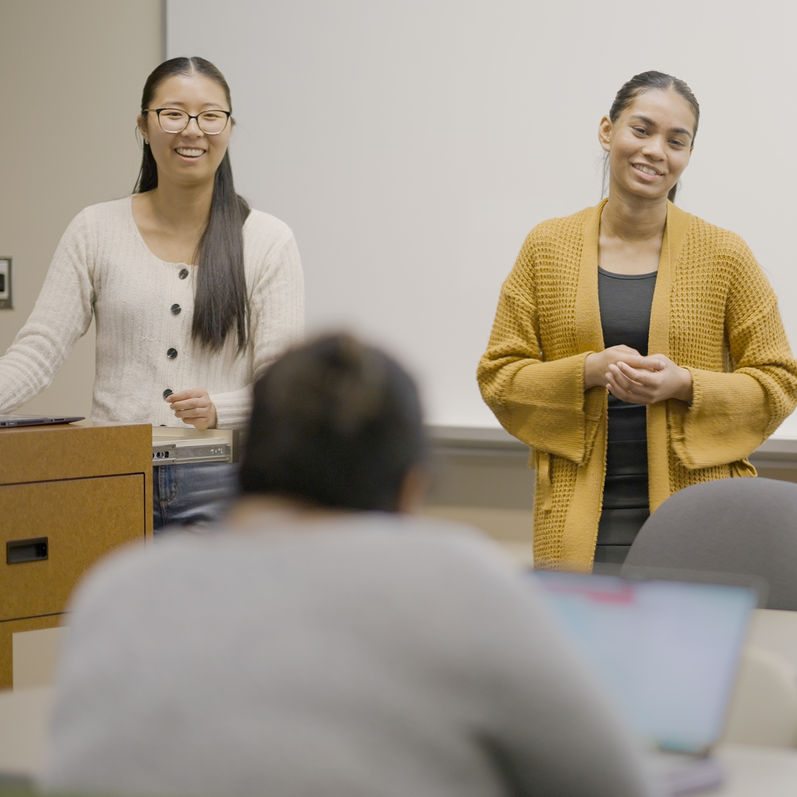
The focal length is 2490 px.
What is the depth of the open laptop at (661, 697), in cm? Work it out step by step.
Endpoints: (669, 580), (670, 796)
Actual size ≈ 24.9 cm
Size in the image = √((670 - 669)² + (796 - 580)²) = 216 px
Depth = focal length · actual size / size in the image = 2490 · 24.9 / 216 = 287.0 cm
